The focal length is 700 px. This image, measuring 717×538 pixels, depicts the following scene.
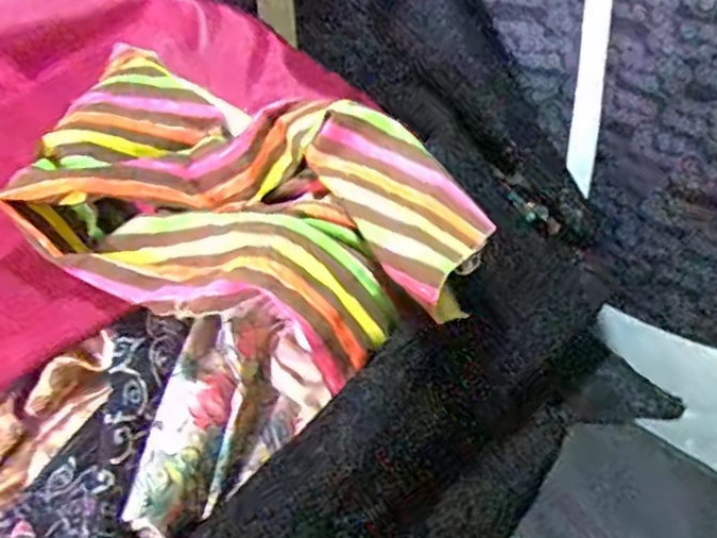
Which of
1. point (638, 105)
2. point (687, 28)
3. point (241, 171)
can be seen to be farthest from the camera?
point (638, 105)

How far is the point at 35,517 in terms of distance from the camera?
21.17 inches

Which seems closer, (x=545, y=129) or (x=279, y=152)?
(x=279, y=152)

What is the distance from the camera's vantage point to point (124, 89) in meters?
0.589

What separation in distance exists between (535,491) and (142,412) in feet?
1.081

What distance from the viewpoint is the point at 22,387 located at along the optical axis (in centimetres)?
54.1

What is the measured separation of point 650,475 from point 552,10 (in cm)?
47.7

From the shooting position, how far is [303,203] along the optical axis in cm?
54.8

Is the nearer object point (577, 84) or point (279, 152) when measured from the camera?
point (279, 152)

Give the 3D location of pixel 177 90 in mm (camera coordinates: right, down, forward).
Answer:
(-160, -158, 616)

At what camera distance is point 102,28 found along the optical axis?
67.8 centimetres

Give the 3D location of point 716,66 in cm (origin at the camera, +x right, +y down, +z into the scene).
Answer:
(33.2, -18.8, 66.2)

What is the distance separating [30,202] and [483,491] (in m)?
0.425

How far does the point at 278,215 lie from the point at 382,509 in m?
0.234

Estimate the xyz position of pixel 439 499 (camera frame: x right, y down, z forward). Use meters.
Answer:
(0.063, 0.180, 0.549)

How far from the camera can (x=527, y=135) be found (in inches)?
32.37

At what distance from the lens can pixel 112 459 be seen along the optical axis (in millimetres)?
511

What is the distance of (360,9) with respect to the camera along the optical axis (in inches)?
41.69

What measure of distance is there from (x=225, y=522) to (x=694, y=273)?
55.6 centimetres

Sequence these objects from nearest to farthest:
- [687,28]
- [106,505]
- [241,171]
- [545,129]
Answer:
[106,505] < [241,171] < [687,28] < [545,129]

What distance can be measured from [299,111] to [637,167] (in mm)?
391

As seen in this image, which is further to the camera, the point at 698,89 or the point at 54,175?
the point at 698,89

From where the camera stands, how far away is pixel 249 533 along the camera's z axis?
514mm
